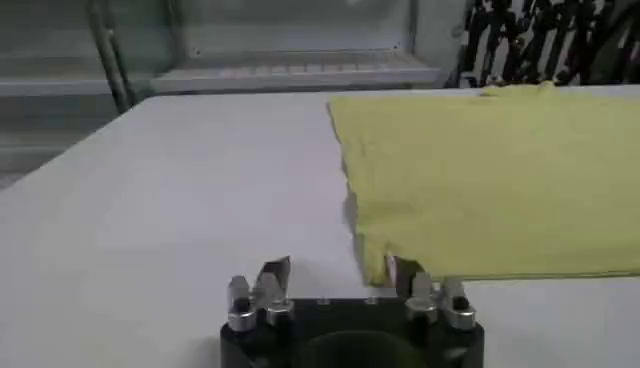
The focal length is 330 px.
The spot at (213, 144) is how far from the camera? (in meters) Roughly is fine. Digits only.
0.42
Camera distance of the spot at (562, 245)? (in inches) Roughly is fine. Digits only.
9
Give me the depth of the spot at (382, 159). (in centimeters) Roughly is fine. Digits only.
36
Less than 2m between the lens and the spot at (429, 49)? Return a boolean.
True
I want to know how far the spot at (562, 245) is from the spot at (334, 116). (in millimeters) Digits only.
333
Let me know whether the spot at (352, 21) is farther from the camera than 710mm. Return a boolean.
True
